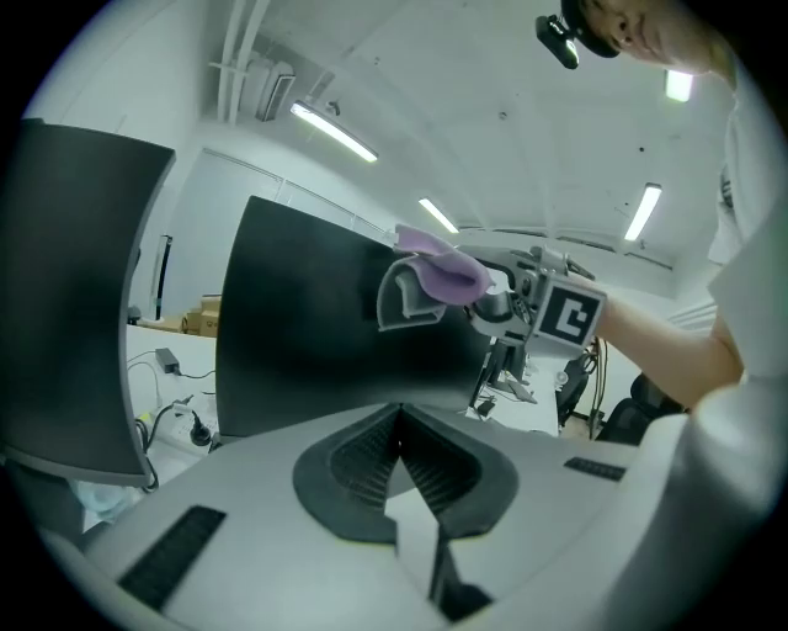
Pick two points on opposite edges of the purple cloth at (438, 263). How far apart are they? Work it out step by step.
True span ≈ 5.6 cm
Edges: (423, 289), (450, 245)
Span in the image = √((450 − 423)² + (289 − 245)²) = 52 px
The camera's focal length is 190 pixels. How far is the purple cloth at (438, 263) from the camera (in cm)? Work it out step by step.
Depth = focal length × true span / span in the image = 190 × 5.6 / 52 = 20.5 cm
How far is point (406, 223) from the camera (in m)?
3.64
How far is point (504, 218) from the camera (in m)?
3.67
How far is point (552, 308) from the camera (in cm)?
13.5
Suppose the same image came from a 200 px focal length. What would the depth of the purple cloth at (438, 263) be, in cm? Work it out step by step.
Depth = focal length × true span / span in the image = 200 × 5.6 / 52 = 21.5 cm
